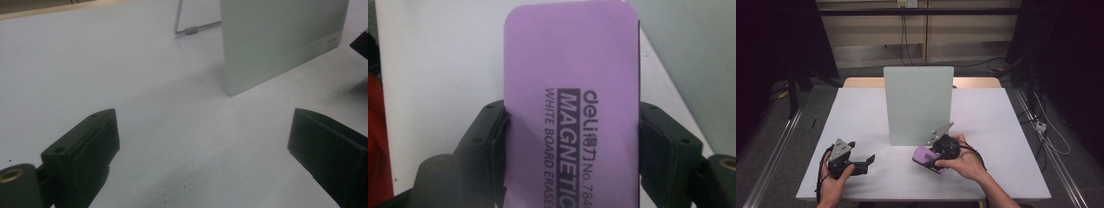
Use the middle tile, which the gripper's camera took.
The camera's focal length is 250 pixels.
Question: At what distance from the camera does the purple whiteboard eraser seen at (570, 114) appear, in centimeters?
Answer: The depth is 7.9cm.

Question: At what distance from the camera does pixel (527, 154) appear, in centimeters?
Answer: The depth is 8.2cm.

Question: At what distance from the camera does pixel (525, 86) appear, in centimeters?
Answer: The depth is 8.3cm.

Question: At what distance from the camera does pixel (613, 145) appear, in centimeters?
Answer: The depth is 7.7cm.

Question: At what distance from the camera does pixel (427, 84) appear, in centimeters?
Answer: The depth is 17.3cm.

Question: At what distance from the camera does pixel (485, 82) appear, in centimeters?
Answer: The depth is 17.0cm.

